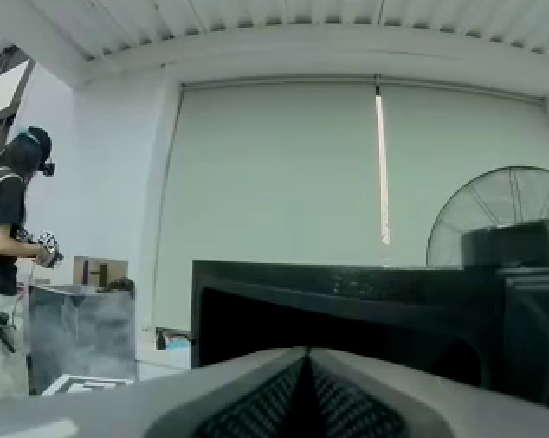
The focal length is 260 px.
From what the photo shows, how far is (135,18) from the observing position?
172.8cm

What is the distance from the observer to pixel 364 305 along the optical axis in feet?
0.468

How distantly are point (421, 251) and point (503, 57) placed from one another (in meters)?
1.776

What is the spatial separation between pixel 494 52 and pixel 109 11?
10.235 ft

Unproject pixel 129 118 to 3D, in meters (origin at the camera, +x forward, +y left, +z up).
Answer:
(2.027, 1.240, 0.837)

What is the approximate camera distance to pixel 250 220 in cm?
187.2

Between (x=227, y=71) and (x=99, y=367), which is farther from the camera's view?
(x=227, y=71)

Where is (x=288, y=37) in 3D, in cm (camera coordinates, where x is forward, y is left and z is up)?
(177.4, -7.5, 139.6)

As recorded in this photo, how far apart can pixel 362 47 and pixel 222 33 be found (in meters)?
1.130

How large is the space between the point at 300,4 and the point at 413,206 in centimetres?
170.1

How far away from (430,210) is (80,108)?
10.523 ft

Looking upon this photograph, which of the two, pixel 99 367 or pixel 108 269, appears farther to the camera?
pixel 108 269

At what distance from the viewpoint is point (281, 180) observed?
6.162ft

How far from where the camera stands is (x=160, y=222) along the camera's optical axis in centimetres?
200.3

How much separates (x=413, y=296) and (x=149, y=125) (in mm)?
2274

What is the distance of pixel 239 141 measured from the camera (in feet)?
6.551

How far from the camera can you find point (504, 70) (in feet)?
4.795

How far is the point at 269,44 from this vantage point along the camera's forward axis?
1.791 metres

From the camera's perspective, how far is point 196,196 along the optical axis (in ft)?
6.503

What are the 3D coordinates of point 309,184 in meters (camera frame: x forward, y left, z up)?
(1.837, -0.244, 0.248)

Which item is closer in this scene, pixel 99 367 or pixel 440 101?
pixel 99 367
